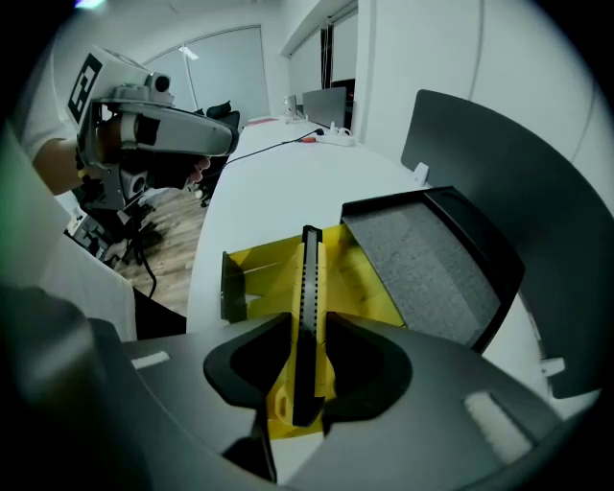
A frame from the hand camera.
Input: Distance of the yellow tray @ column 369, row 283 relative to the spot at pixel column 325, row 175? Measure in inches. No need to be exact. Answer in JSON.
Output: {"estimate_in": 12}
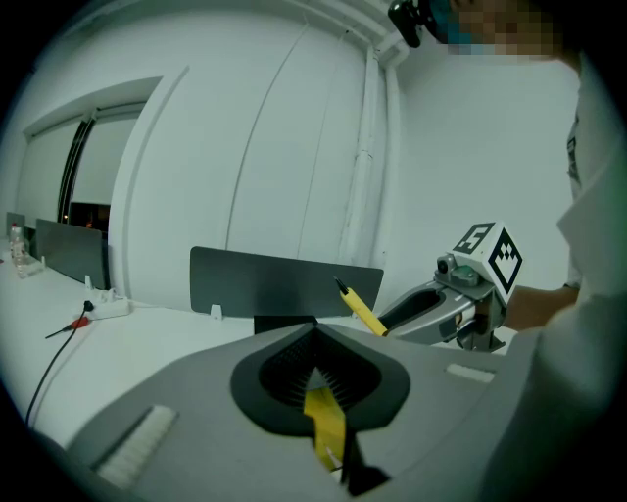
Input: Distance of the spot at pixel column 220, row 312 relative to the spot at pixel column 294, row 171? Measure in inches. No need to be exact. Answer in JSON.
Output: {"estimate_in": 25}
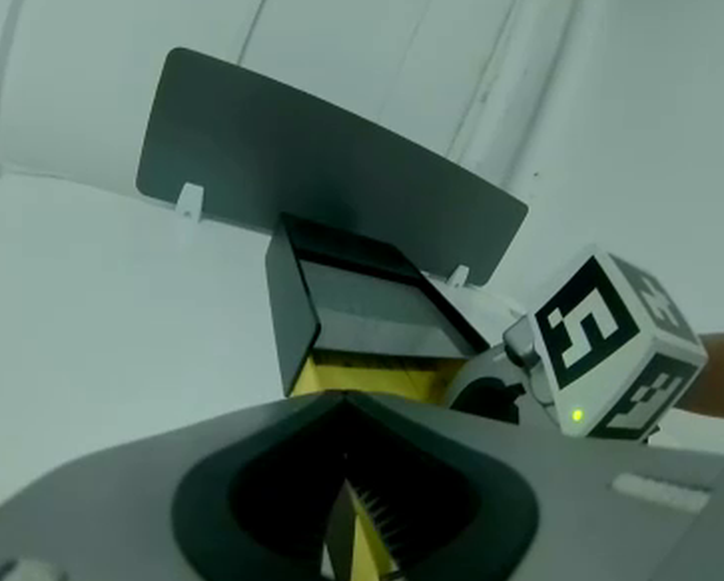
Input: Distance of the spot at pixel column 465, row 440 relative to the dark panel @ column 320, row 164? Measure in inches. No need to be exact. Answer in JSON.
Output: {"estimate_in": 19}
